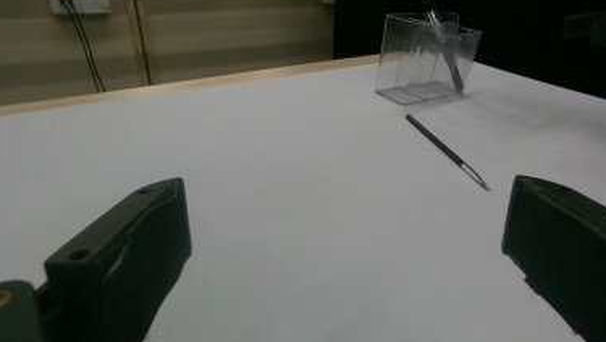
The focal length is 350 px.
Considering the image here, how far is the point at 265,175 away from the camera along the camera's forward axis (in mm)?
296

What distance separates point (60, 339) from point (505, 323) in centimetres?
20.9

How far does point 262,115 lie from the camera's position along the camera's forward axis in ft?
1.287

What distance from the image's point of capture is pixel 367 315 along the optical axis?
0.625 feet

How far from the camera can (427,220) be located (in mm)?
261

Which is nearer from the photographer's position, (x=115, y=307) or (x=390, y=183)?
(x=115, y=307)

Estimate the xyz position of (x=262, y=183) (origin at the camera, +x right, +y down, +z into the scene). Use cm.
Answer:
(-3.3, 1.0, 28.7)

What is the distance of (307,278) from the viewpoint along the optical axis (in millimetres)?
209

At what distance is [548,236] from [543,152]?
1.156ft

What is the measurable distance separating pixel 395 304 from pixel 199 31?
1.535 metres

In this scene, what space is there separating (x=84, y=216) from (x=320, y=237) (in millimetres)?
161

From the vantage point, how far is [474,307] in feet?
0.650

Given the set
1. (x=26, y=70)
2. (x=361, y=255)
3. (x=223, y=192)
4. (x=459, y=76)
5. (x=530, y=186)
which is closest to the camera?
(x=530, y=186)

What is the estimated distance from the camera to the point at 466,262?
227 mm

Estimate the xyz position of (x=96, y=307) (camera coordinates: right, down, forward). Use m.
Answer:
(-0.034, 0.023, 0.059)

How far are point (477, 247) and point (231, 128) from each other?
250mm

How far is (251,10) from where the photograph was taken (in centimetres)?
157.0

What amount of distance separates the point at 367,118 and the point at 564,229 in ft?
1.120

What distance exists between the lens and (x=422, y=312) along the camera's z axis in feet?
0.635

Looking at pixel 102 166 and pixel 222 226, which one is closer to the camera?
pixel 222 226

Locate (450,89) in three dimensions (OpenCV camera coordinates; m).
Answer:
(0.204, -0.113, 0.480)

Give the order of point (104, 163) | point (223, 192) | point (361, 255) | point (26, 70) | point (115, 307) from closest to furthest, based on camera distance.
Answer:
point (115, 307), point (361, 255), point (223, 192), point (104, 163), point (26, 70)

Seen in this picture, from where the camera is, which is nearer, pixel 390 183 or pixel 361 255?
pixel 361 255
